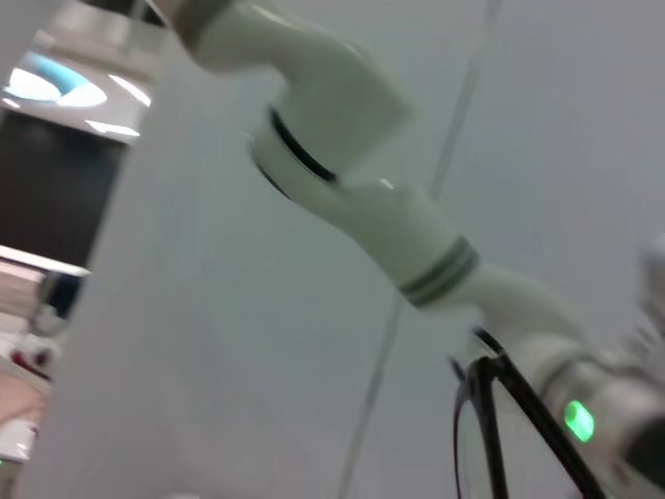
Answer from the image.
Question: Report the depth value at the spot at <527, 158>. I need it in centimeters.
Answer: ~79.2 cm.

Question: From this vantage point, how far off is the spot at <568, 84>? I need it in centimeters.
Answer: ~80.5 cm.

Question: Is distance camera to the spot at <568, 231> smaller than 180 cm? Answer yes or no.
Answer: Yes.

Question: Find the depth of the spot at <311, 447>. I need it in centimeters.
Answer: ~75.8 cm.

